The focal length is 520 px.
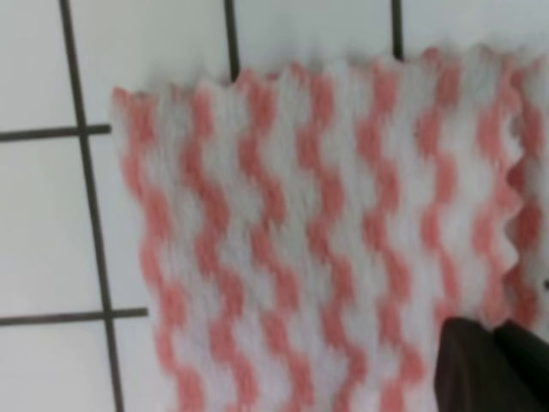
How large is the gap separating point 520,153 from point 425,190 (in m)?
0.026

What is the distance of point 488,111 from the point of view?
13.5 cm

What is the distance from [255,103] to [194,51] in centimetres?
2.1

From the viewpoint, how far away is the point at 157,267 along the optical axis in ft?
0.463

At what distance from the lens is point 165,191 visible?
138 mm

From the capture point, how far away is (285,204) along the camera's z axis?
14.0 cm

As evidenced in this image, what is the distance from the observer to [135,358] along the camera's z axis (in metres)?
0.149

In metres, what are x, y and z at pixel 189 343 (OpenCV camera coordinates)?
(-0.021, 0.034, 0.144)

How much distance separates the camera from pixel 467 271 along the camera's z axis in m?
0.140

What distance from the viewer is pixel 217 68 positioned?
5.42 inches

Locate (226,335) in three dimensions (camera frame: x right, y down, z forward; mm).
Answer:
(-11, 31, 144)

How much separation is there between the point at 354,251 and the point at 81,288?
0.252 feet

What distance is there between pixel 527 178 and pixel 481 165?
0.014 meters

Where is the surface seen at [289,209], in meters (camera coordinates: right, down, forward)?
(0.007, -0.003, 0.140)

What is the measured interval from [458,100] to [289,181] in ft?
0.157

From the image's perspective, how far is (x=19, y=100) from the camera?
0.140m

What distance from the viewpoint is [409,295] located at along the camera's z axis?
0.142 meters

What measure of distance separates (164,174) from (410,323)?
7.8 centimetres
